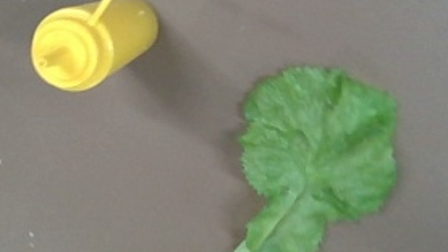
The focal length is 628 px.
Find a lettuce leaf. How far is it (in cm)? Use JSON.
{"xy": [316, 154], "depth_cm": 46.0}
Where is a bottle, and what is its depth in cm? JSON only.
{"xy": [92, 41], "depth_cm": 33.4}
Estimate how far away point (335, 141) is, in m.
0.453
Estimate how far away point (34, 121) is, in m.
0.513
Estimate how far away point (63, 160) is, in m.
0.512
